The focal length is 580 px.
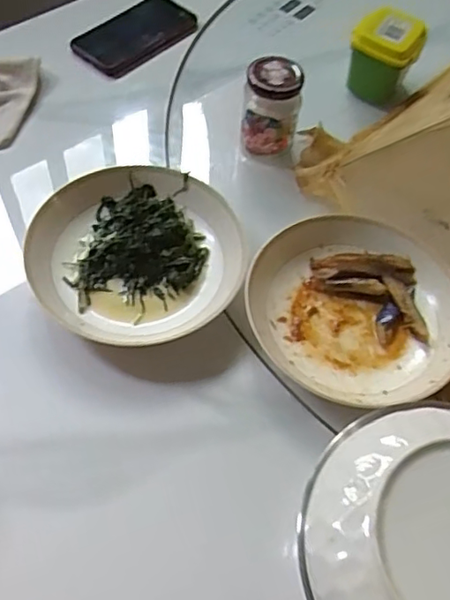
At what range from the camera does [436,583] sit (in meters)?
0.335

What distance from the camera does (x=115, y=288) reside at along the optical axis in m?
0.549

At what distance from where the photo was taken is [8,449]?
464 millimetres

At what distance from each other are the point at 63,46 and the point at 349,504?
0.657 meters

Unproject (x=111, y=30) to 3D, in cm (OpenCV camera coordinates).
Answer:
(-14.9, -35.3, 77.5)

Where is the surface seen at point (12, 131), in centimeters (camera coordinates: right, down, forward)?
(-23.8, -18.8, 65.9)

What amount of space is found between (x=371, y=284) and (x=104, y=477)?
0.298 meters

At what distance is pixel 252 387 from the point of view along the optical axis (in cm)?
50.9

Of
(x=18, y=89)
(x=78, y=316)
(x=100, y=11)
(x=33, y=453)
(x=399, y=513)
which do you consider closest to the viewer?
(x=399, y=513)

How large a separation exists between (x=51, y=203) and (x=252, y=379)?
0.254 metres

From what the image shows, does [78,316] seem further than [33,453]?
Yes

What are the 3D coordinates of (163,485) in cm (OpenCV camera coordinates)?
(-4.9, 14.9, 46.4)

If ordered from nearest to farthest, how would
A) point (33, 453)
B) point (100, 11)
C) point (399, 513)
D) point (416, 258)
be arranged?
point (399, 513)
point (33, 453)
point (416, 258)
point (100, 11)

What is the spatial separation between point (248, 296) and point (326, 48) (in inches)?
19.35

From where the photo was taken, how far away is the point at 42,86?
2.295 ft

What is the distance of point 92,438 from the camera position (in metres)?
0.474

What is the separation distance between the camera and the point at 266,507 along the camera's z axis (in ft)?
1.497

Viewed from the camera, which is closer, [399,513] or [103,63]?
[399,513]

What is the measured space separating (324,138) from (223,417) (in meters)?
0.360

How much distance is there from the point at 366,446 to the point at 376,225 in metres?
0.266

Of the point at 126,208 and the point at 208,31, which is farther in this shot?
the point at 208,31

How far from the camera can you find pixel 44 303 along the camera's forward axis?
501mm

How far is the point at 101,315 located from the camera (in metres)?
0.531
